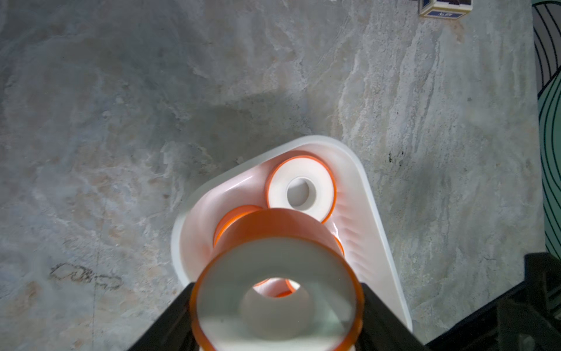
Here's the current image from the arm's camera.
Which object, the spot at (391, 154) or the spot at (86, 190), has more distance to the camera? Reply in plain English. Between the spot at (391, 154) and the spot at (86, 190), the greater distance from the camera belongs to the spot at (391, 154).
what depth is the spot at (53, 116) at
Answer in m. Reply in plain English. The spot at (53, 116) has a depth from the camera of 0.180 m.
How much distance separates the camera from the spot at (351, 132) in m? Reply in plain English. The distance between the lens and the spot at (351, 132) is 0.239 m.
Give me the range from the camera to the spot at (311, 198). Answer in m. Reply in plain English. Judging by eye, the spot at (311, 198) is 0.210 m from the camera.
